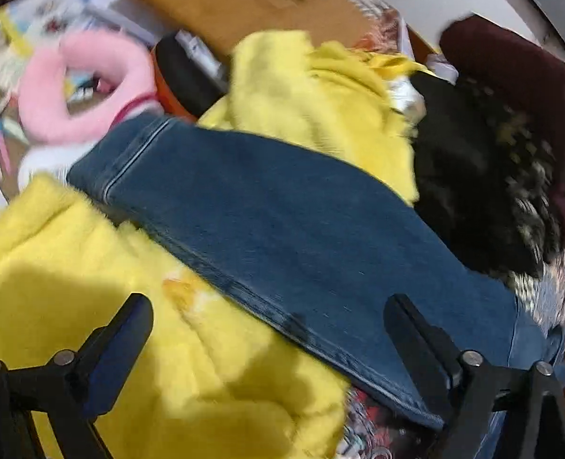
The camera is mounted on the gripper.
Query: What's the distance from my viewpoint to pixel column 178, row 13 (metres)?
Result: approximately 0.281 metres
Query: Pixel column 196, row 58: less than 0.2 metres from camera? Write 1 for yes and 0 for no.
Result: 0
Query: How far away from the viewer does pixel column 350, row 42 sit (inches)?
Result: approximately 16.4 inches
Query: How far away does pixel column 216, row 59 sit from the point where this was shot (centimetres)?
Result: approximately 31.0 centimetres
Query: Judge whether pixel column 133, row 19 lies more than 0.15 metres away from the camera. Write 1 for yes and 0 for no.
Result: 1
